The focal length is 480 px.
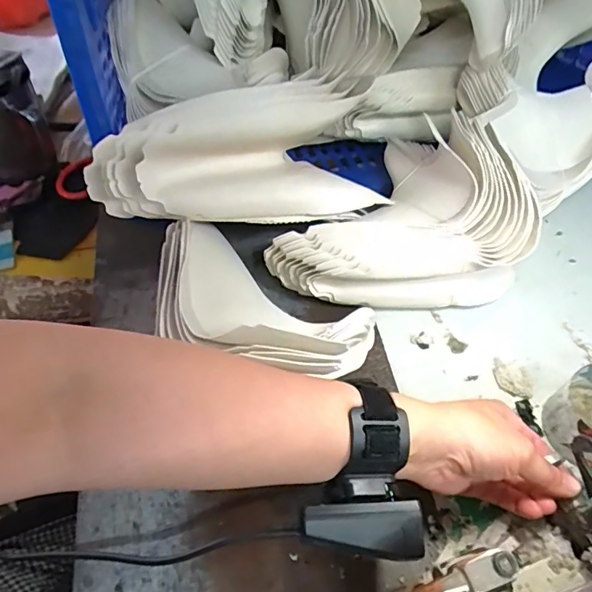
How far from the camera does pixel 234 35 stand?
0.462m

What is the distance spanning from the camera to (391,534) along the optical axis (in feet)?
0.895

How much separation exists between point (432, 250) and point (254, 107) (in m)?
0.179

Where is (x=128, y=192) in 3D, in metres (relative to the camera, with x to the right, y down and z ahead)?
(-0.140, -0.086, 0.401)

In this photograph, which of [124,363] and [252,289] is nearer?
[124,363]

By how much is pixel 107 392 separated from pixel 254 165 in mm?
270

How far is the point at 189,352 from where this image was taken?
0.256 meters

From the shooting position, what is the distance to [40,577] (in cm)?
34.4

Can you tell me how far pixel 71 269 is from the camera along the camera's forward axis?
54.3 centimetres

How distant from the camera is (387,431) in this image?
0.271 metres

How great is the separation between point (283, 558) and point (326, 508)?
82 mm

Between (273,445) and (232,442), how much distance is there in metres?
0.022

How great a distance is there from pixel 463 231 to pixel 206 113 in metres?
0.221

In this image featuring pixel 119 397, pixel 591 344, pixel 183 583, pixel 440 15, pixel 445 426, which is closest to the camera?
pixel 119 397

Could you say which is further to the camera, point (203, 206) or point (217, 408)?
point (203, 206)

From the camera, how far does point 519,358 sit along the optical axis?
42.8 centimetres

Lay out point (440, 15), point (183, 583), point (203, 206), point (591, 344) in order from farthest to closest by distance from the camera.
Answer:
point (440, 15), point (591, 344), point (203, 206), point (183, 583)

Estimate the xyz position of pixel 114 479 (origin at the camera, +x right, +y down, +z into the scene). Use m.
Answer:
(-0.091, 0.092, 0.240)

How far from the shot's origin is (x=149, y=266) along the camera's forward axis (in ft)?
1.545

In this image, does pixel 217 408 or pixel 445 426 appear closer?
pixel 217 408

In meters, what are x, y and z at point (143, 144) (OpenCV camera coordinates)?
(-0.121, -0.120, 0.380)

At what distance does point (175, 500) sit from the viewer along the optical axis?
0.350m

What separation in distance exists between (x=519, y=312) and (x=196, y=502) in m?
0.331
